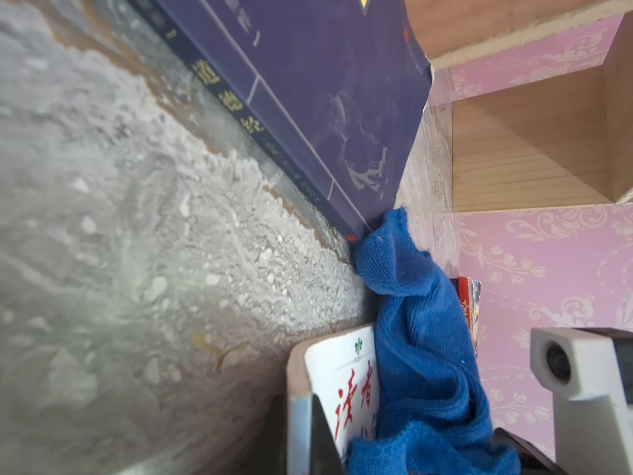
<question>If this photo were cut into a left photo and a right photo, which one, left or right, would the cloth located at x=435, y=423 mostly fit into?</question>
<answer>right</answer>
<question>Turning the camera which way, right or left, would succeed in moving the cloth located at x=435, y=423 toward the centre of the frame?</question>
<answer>right</answer>
